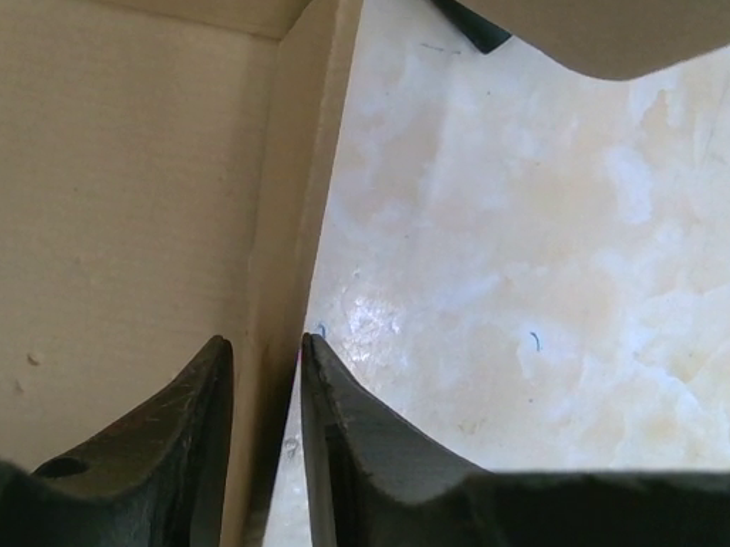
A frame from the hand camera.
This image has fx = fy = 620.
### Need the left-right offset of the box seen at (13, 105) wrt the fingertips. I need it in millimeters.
71 mm left.

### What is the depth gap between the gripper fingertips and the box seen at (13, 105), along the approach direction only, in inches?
Approx. 2.5 in.

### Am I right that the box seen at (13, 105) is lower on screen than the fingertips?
No.

